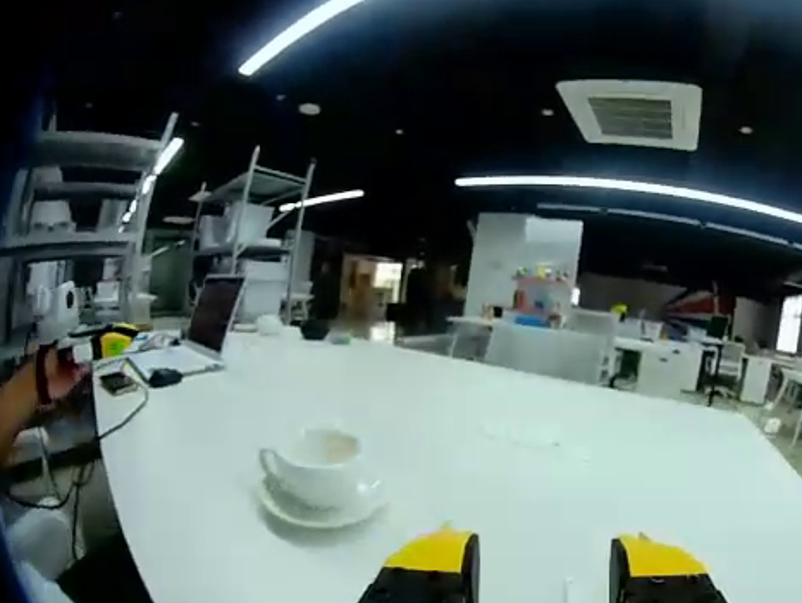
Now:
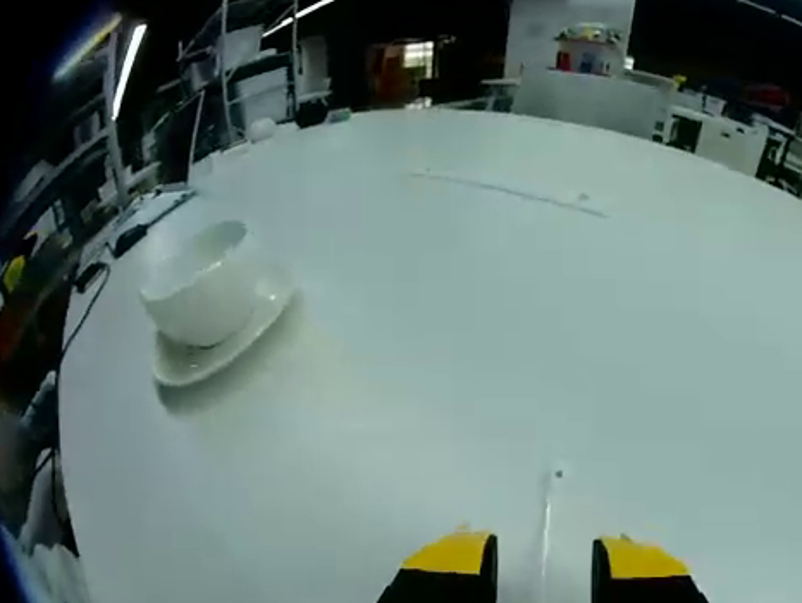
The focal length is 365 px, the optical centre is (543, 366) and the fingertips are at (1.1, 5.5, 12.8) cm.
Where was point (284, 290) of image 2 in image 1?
[378, 499]
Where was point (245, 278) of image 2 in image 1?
[351, 478]
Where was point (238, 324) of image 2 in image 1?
[345, 507]
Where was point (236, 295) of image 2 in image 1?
[343, 485]
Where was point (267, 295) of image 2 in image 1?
[363, 493]
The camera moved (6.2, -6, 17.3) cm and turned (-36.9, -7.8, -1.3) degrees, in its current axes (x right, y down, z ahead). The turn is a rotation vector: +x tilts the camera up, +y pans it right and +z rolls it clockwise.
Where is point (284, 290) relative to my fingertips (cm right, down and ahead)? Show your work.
Same point in image 1: (378, 499)
Lens distortion: too large to triangulate
Estimated depth ≈ 22.8 cm
Right of the camera ≈ -20.2 cm
Down from the camera ≈ -6.0 cm
Offset = (right, down, depth) − fingertips = (-20.2, -6.0, 22.8) − (1.1, 5.5, 12.8) = (-21.3, -11.5, 10.0) cm
Is that point where the fingertips would close? no
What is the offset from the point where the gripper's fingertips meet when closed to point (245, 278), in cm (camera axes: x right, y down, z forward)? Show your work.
Same point in image 1: (351, 478)
Lens distortion: too large to triangulate
Estimated depth ≈ 18.4 cm
Right of the camera ≈ -20.7 cm
Down from the camera ≈ -6.1 cm
Offset = (right, down, depth) − fingertips = (-20.7, -6.1, 18.4) − (1.1, 5.5, 12.8) = (-21.8, -11.6, 5.6) cm
Is that point where the fingertips would close? no
